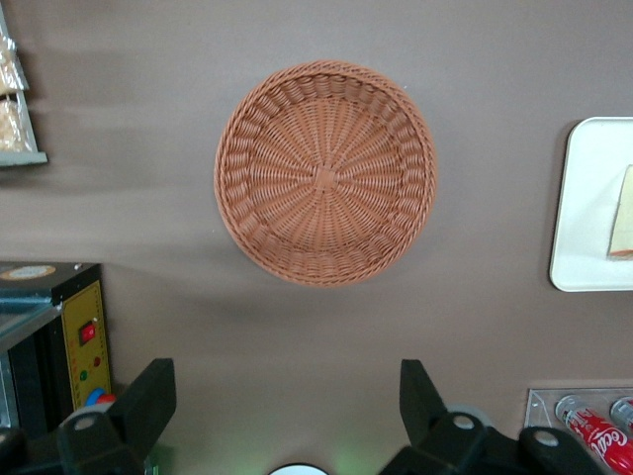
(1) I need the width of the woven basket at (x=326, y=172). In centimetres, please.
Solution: 29 centimetres
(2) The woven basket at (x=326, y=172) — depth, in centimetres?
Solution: 54 centimetres
